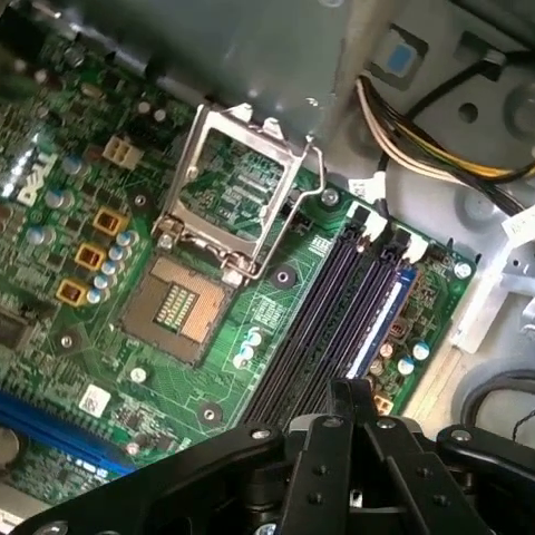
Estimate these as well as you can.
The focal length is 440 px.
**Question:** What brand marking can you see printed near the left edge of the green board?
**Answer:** DELL

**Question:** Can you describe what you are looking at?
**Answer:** A green computer motherboard with its processor socket open sits in a metal case beside some cables, with a black gripper at the bottom of the view.

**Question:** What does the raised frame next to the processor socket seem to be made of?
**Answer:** Silver-coloured metal

**Question:** How far into the scene is the open CPU socket at (178, 307), counting from the camera? Tell me briefly.
**Answer:** I'd estimate 20.7 cm.

**Question:** Tell me the distance from the camera to the object at (382, 322). Tell me briefly.
**Answer:** About 20.2 cm from the camera.

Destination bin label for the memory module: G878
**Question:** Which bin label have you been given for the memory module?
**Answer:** The memory module should go to the bin labelled G878.

**Question:** Planning a pinch grasp: is the open CPU socket at (178, 307) narrower than the 8.5 cm finger gap? (Y/N)
**Answer:** Y

